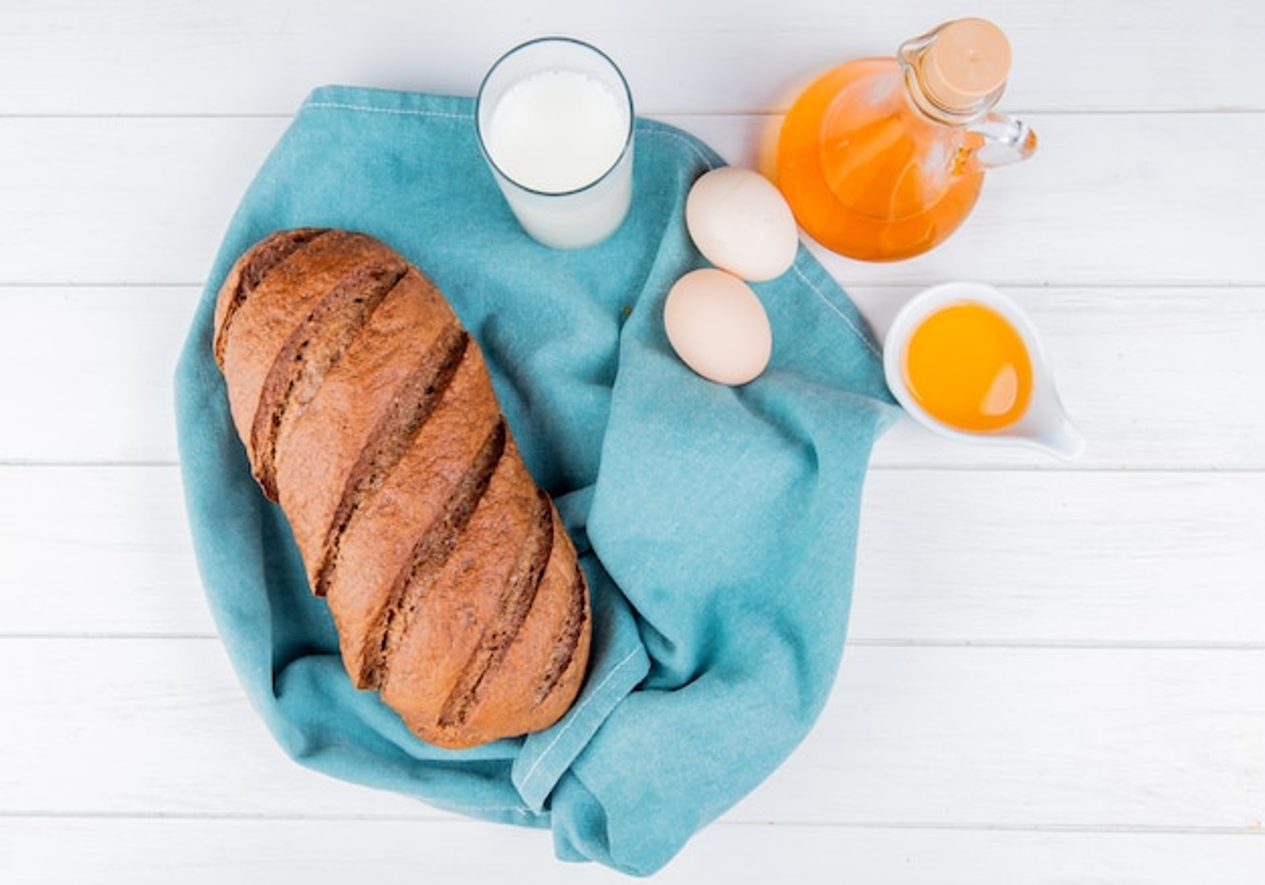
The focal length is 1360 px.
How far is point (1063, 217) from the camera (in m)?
0.681
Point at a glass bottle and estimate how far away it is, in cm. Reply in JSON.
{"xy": [900, 142], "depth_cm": 61.2}
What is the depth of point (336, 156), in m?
0.658
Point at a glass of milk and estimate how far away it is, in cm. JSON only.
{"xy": [558, 140], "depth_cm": 60.9}
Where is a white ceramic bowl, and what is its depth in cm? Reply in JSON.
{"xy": [1045, 392], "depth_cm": 63.3}
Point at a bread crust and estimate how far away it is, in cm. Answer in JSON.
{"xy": [401, 487], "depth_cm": 58.6}
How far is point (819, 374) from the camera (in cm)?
66.8
